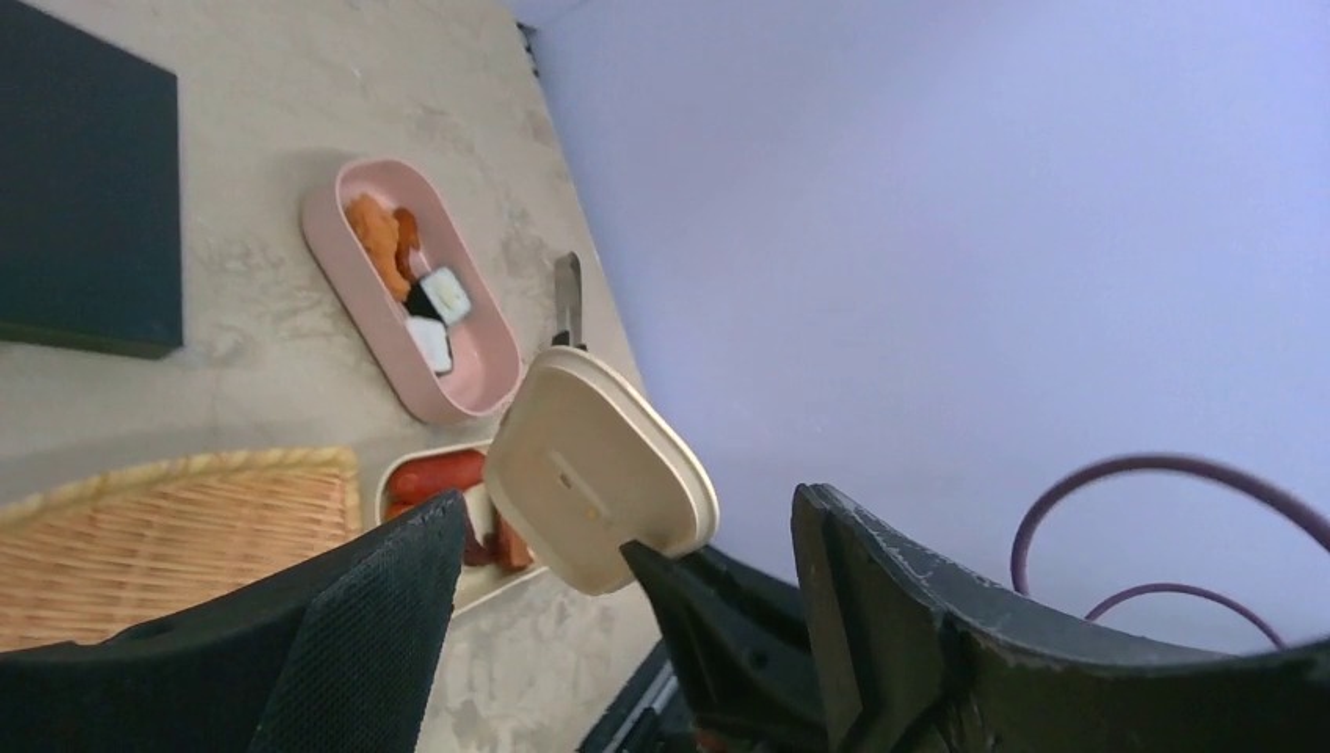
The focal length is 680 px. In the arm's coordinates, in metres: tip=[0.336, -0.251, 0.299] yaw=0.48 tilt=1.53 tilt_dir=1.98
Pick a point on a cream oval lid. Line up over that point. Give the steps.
Cream oval lid: pixel (598, 482)
Going straight down, the gripper lands at: (18, 665)
Gap right in the picture ≈ 0.099 m
Gap up in the picture ≈ 0.073 m
Picture right, in the arm's axes = (cos(yaw), sin(yaw)) = (cos(0.48), sin(0.48)) = (0.887, 0.462)
Picture up, in the arm's axes = (-sin(yaw), cos(yaw)) = (-0.462, 0.887)
Move = gap right · picture right + gap up · picture up = 0.099 · (0.887, 0.462) + 0.073 · (-0.462, 0.887) = (0.054, 0.110) m
Goal = tip + move = (0.336, -0.251) + (0.054, 0.110) = (0.390, -0.141) m
Length of the move = √(0.054² + 0.110²) = 0.123 m
Lined up before the move (within 0.02 m)? 0.123 ≥ 0.02, so no
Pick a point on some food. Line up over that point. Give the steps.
Food: pixel (427, 330)
Going straight down, the gripper lands at: (18, 665)
Gap right in the picture ≈ 0.109 m
Gap up in the picture ≈ 0.244 m
Picture right, in the arm's axes = (cos(yaw), sin(yaw)) = (cos(0.48), sin(0.48)) = (0.887, 0.462)
Picture up, in the arm's axes = (-sin(yaw), cos(yaw)) = (-0.462, 0.887)
Move = gap right · picture right + gap up · picture up = 0.109 · (0.887, 0.462) + 0.244 · (-0.462, 0.887) = (-0.016, 0.267) m
Goal = tip + move = (0.336, -0.251) + (-0.016, 0.267) = (0.320, 0.016) m
Length of the move = √((-0.016)² + 0.267²) = 0.267 m
Lined up before the move (within 0.02 m)? 0.267 ≥ 0.02, so no
